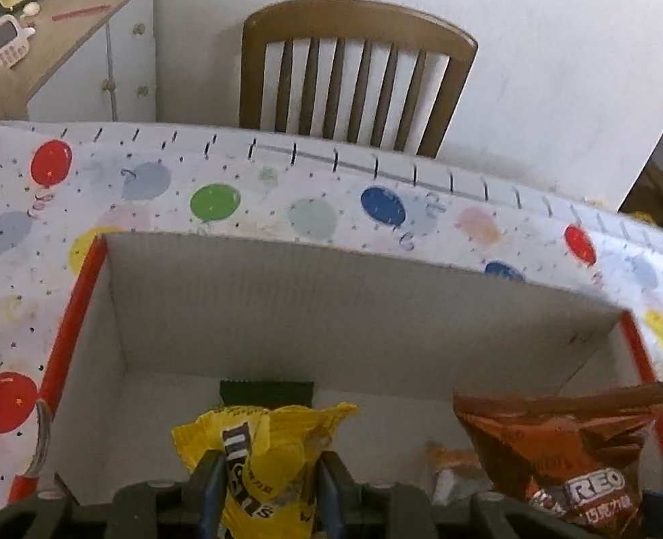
The range from the camera to the open cardboard box at pixel [339, 284] is 23.6 cm.
In the real scene, the dark green packet at pixel [265, 390] and the Oreo packet at pixel [568, 460] are separated by 17.1 cm, point to point.
Of the two, the wooden chair at pixel [359, 22] and the cluttered sideboard at pixel [68, 20], the farther is the wooden chair.
The balloon-print tablecloth at pixel [284, 201] sits 40.8 cm from the camera.
From the camera, the dark green packet at pixel [265, 390] is more distant than the Oreo packet at pixel [568, 460] by 12.0 cm.
Pixel [20, 185] lies at roughly 36.3 cm from the camera.
Pixel [2, 69] is at a depth of 41.2 cm.
